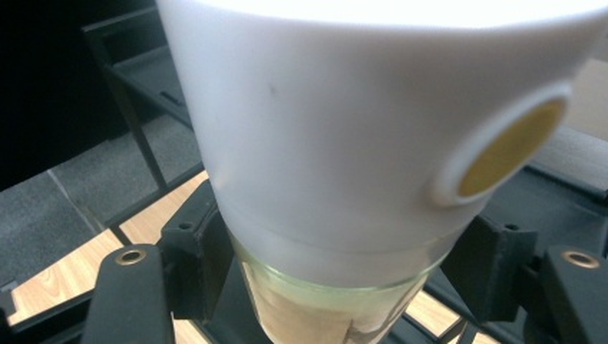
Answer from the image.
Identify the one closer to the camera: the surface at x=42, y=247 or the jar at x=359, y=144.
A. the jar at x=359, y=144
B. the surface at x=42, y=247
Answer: A
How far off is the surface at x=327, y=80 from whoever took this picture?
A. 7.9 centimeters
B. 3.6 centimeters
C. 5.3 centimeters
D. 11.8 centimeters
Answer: B
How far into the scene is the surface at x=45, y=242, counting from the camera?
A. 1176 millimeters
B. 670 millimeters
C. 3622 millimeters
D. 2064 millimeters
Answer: A
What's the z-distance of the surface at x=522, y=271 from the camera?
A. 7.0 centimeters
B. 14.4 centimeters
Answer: A
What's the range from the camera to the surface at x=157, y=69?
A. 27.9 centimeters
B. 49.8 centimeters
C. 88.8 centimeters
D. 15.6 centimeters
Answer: A
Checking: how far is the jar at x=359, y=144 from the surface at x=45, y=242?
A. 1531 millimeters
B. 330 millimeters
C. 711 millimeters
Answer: A
